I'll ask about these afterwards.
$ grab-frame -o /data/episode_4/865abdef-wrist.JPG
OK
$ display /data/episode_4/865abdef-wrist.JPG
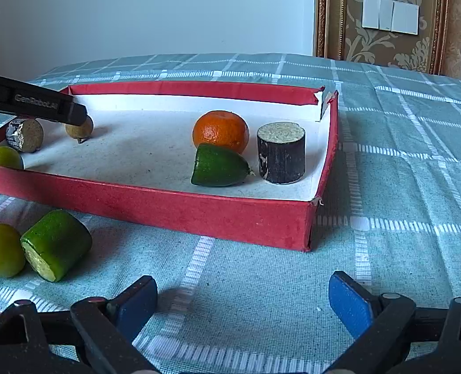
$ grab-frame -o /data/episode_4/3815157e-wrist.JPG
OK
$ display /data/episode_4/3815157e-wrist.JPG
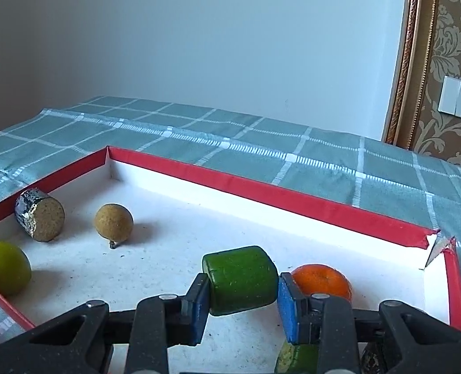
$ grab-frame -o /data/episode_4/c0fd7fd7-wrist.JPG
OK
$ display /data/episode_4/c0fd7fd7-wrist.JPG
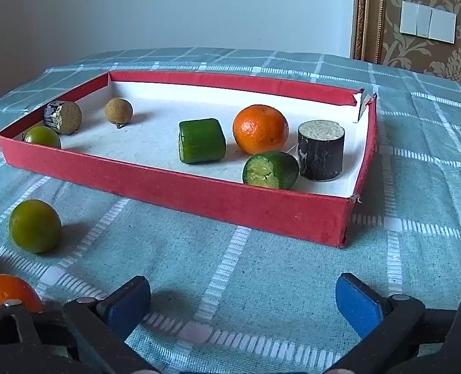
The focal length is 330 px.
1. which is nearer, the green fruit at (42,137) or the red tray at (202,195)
the red tray
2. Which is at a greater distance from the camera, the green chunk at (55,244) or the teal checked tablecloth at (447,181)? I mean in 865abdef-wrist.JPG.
the teal checked tablecloth
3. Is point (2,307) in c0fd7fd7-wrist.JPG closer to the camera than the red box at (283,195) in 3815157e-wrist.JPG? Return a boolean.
true
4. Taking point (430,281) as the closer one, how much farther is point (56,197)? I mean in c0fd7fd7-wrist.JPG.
3.1 inches
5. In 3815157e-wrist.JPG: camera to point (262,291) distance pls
5.3 inches
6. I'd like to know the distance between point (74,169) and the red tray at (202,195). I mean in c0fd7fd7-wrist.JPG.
4.3 inches
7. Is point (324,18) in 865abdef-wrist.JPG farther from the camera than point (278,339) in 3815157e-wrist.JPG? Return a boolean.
true
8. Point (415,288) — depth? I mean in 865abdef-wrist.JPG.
6.0 inches
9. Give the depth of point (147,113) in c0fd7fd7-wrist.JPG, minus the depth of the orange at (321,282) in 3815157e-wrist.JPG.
7.2 inches
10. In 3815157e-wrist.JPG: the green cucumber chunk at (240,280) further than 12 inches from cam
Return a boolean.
false
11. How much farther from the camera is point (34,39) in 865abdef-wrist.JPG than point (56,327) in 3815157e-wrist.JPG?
28.5 inches
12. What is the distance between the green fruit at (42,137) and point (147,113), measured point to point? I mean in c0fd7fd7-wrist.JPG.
4.9 inches
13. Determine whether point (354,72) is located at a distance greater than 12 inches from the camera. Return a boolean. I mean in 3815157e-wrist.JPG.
true
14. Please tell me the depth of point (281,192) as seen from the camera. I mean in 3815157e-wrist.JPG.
10.3 inches
